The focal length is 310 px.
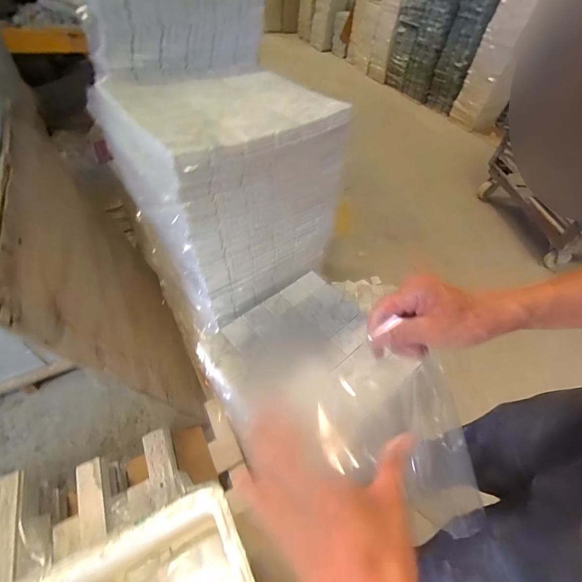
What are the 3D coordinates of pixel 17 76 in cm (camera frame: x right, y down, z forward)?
(-85.6, -66.9, 95.5)

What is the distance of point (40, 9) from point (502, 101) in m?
2.77

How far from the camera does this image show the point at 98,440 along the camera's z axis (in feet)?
3.17

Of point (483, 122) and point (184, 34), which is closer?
point (184, 34)

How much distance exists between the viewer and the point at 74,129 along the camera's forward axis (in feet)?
6.33

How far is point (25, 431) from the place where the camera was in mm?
944

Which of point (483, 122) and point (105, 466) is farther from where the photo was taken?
point (483, 122)

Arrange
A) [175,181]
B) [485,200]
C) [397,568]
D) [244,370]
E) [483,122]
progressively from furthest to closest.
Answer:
[483,122] > [485,200] > [244,370] > [175,181] > [397,568]

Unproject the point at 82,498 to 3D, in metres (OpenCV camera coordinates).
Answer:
(-0.434, 0.432, 0.637)

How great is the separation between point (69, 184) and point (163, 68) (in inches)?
18.84

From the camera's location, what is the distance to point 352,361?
55.9cm

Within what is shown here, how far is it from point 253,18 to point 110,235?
0.71 metres

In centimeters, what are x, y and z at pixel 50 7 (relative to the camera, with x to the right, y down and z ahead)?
(-112.3, -132.2, 142.3)

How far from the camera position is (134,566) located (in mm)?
556

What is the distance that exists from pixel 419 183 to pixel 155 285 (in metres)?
1.74

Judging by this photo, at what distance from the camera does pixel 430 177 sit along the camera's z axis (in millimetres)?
2064

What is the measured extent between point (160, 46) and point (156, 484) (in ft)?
2.88

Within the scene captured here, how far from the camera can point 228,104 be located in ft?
1.56

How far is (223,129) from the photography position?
1.373 ft

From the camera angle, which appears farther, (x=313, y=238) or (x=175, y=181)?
(x=313, y=238)

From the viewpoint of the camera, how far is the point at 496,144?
2157 mm

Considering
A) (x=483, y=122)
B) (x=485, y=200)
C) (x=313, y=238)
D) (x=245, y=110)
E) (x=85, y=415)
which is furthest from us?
(x=483, y=122)

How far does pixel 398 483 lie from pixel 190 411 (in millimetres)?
776
